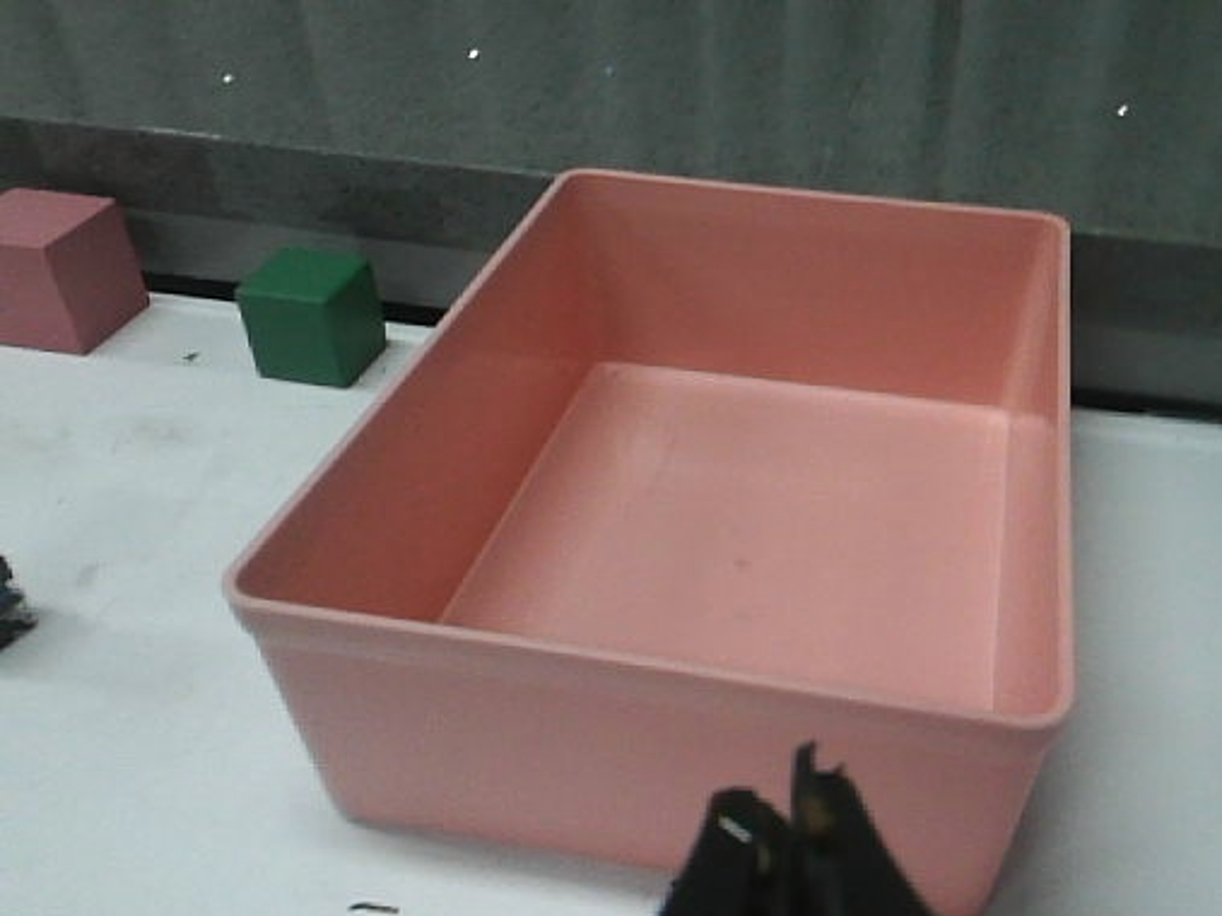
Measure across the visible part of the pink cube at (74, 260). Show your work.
Physical size: about 7.9 cm
Edges: (74, 196), (74, 350)
Apparent size = 350 - 196 = 154 px
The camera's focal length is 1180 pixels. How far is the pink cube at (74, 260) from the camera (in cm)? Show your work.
Depth = focal length * physical size / apparent size = 1180 * 7.9 / 154 = 60.5 cm
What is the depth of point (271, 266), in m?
0.597
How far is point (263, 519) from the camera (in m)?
0.525
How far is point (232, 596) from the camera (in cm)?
33.7
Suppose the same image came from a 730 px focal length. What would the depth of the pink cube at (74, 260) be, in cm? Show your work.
Depth = focal length * physical size / apparent size = 730 * 7.9 / 154 = 37.4 cm
